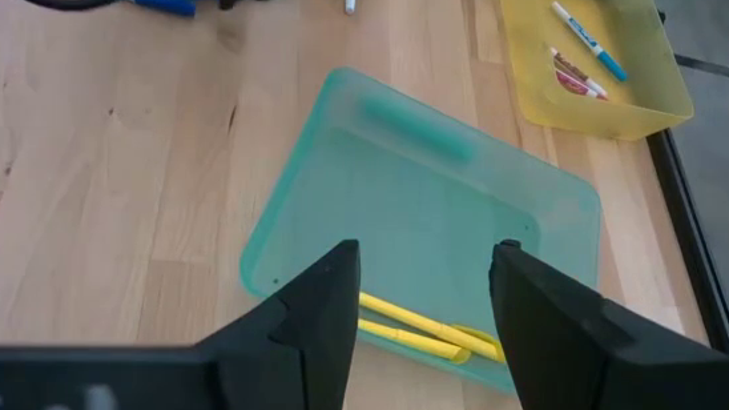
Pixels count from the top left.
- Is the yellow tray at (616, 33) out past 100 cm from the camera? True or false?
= False.
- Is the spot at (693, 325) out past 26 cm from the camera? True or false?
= True.
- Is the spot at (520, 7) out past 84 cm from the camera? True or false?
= False.
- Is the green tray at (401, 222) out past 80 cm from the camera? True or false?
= False.
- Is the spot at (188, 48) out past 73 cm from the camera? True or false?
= False.
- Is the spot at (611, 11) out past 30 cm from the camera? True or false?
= True.
